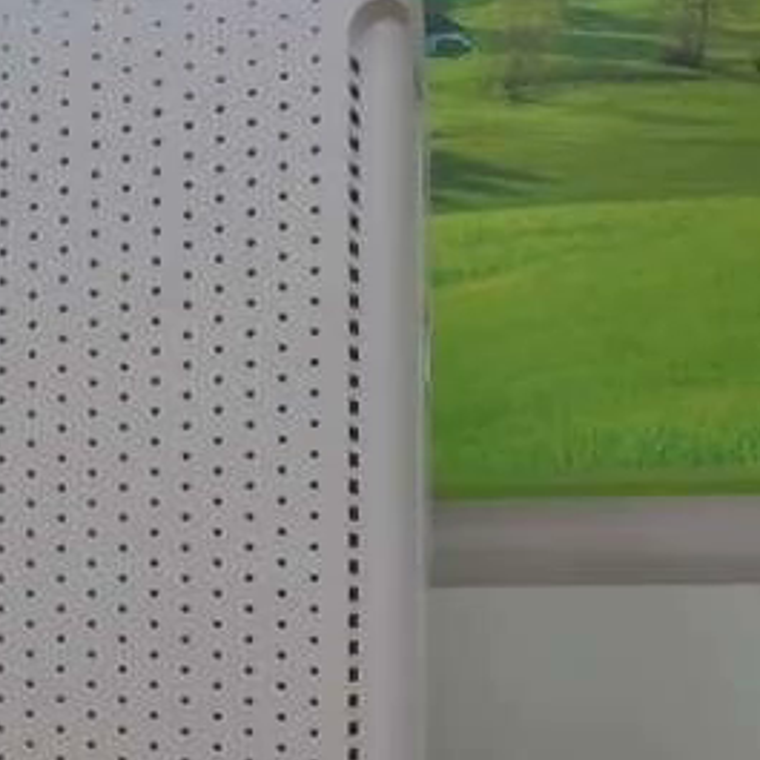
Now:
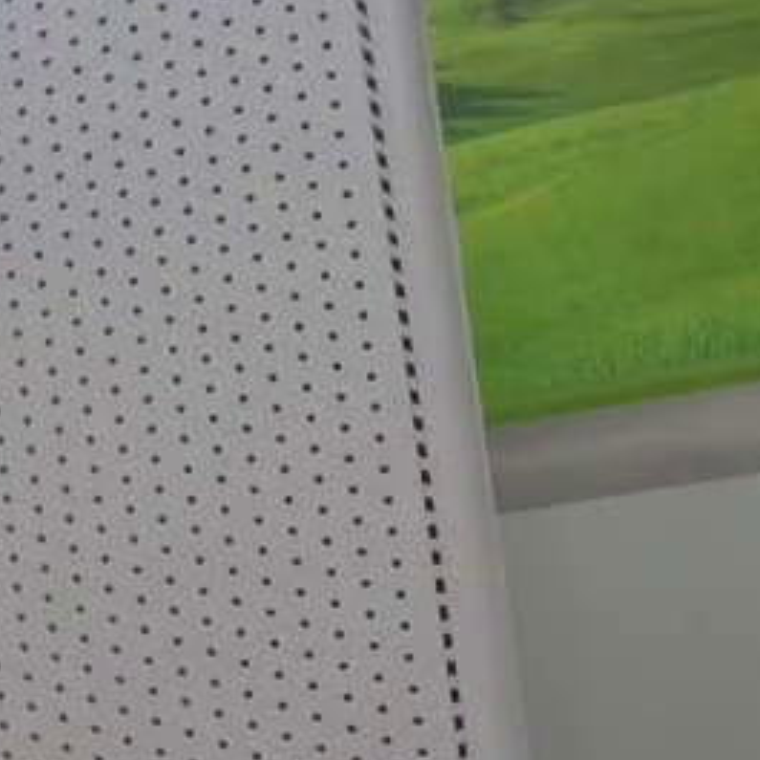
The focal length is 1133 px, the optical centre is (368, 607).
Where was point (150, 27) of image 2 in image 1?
[143, 129]
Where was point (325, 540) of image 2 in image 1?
[247, 669]
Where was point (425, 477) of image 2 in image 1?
[353, 622]
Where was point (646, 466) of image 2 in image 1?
[588, 561]
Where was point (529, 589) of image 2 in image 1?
[457, 665]
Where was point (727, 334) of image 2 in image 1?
[683, 444]
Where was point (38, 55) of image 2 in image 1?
[27, 138]
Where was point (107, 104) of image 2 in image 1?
[90, 200]
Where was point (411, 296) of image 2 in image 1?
[364, 441]
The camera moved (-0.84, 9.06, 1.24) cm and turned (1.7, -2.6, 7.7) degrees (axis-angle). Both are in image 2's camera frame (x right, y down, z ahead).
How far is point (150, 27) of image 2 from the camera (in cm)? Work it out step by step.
In image 1: (143, 129)
Lens distortion: small
Without the rotation = (143, 129) rotated by (-1.7, 2.6, -7.7) degrees = (140, 202)
Parallax in y = 202 − 27 = 175 px
Pixels from centre = 202 − 607 = -405 px
Depth = (focal length × move down − pixels from centre × move ahead) ÷ parallax = (1133 × 9.06 − (-405) × 1.24) ÷ 175 = (10264.98 − (-502.2)) ÷ 175 = 10767.18 ÷ 175 = 61.5 cm
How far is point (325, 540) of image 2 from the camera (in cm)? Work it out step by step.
In image 1: (247, 669)
Lens distortion: small
Without the rotation = (247, 669) rotated by (-1.7, 2.6, -7.7) degrees = (310, 715)
Parallax in y = 715 − 540 = 175 px
Pixels from centre = 715 − 607 = 108 px
Depth = (focal length × move down − pixels from centre × move ahead) ÷ parallax = (1133 × 9.06 − 108 × 1.24) ÷ 175 = (10264.98 − 133.92) ÷ 175 = 10131.06 ÷ 175 = 57.9 cm
